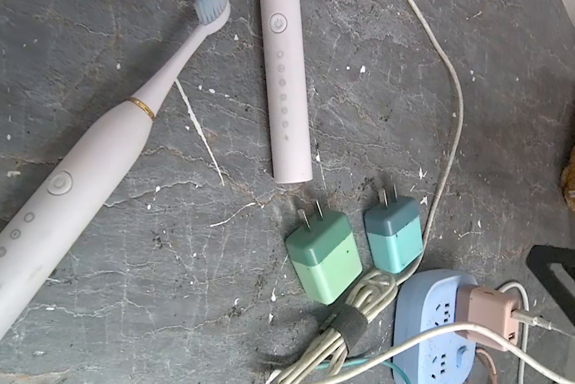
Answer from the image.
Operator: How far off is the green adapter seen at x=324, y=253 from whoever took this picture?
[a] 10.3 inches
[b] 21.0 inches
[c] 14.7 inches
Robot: [a]
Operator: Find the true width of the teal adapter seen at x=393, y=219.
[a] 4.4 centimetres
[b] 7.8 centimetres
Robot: [a]
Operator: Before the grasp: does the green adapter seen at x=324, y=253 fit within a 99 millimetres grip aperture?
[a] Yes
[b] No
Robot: [a]
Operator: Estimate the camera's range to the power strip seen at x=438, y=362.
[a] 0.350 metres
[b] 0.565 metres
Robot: [a]
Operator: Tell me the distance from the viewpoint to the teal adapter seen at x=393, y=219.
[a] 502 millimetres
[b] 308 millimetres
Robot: [b]
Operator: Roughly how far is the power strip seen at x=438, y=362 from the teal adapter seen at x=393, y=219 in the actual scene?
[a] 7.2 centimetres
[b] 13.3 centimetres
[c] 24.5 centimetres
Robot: [b]
